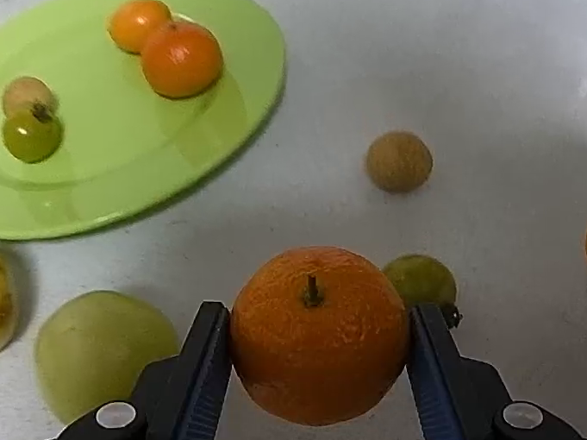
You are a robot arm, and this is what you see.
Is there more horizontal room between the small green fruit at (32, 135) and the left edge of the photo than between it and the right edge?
no

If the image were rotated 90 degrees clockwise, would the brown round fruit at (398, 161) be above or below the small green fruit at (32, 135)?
below

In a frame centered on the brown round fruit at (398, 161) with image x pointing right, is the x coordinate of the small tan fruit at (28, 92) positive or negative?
negative

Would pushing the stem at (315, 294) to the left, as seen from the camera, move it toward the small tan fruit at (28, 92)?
yes

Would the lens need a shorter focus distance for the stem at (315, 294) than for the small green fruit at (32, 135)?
yes

